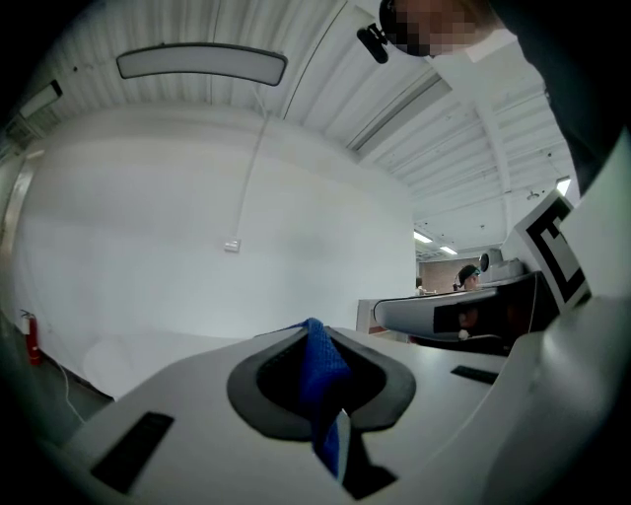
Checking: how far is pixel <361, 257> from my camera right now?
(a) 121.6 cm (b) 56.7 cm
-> (a)
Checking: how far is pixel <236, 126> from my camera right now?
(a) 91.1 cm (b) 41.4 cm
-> (a)
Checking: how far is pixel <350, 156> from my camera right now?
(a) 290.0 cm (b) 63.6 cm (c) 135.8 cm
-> (c)
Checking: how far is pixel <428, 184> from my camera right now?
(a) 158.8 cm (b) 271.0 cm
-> (a)
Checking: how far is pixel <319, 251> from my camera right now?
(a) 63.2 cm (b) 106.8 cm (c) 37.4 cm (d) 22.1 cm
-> (b)
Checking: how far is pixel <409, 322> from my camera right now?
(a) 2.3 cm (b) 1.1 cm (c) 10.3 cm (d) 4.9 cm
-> (c)
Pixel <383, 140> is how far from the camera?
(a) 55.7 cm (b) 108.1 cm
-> (b)
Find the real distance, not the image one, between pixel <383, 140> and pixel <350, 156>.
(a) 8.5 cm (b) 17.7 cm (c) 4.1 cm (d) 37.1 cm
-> (d)
